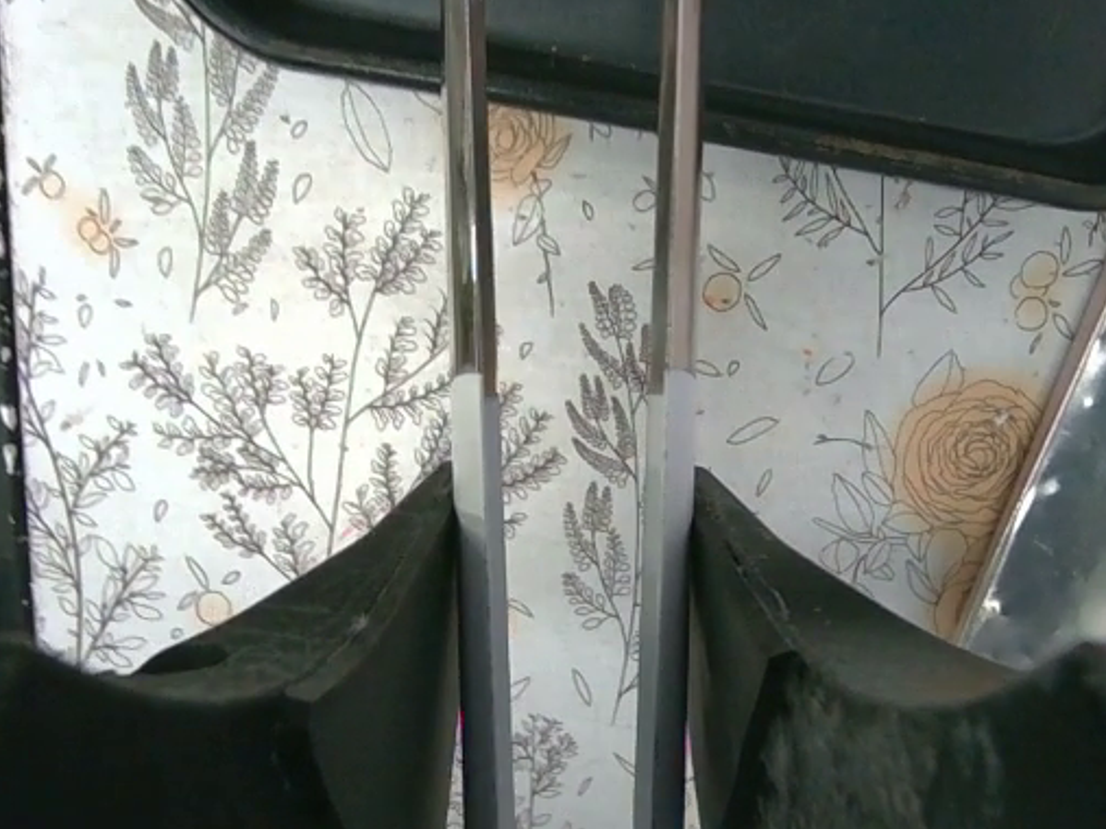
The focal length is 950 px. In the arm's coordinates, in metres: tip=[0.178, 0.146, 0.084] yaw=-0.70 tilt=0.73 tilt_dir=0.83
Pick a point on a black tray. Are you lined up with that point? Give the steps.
Black tray: pixel (1002, 7)
Where the gripper would land, going straight down: (567, 400)
Error right in the image ≈ 0.101 m
Error up in the image ≈ 0.091 m
Image right, in the arm's axes = (cos(yaw), sin(yaw)) = (cos(-0.70), sin(-0.70)) = (0.765, -0.644)
Image up, in the arm's axes = (-sin(yaw), cos(yaw)) = (0.644, 0.765)
Move = error right × image right + error up × image up = 0.101 × (0.765, -0.644) + 0.091 × (0.644, 0.765) = (0.136, 0.005) m
Target = tip + move = (0.178, 0.146) + (0.136, 0.005) = (0.314, 0.151) m
Length of the move = √(0.136² + 0.005²) = 0.136 m
Lined up (within 0.02 m)? 0.136 ≥ 0.02, so no
